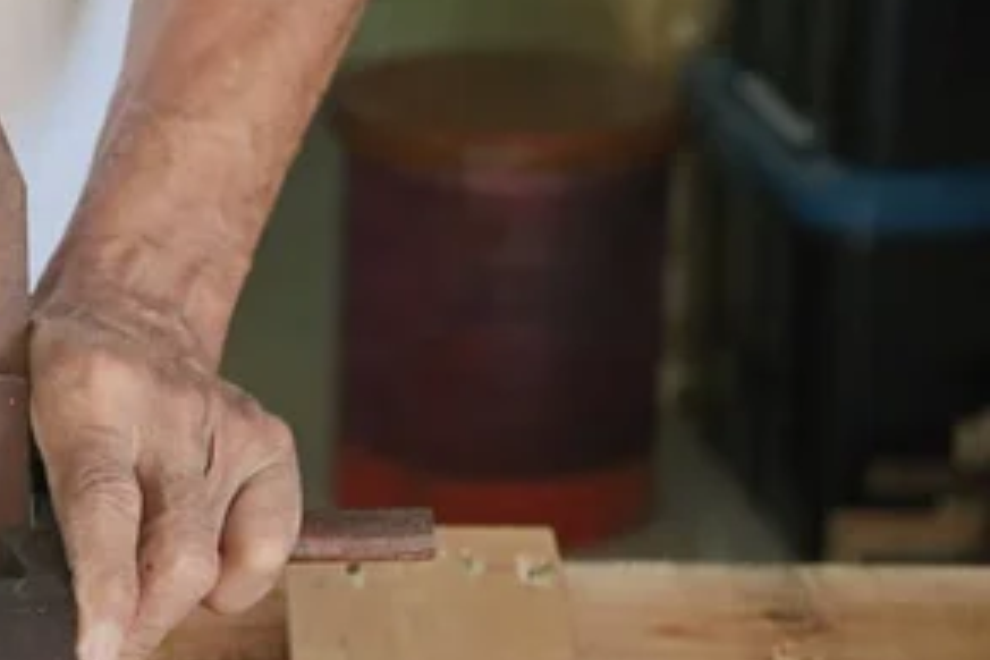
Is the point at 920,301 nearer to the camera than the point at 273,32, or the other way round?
the point at 273,32
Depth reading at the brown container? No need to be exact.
340 cm
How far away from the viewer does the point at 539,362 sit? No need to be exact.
344 cm
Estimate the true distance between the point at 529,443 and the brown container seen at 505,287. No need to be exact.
15 cm
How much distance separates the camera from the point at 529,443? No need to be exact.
347 cm
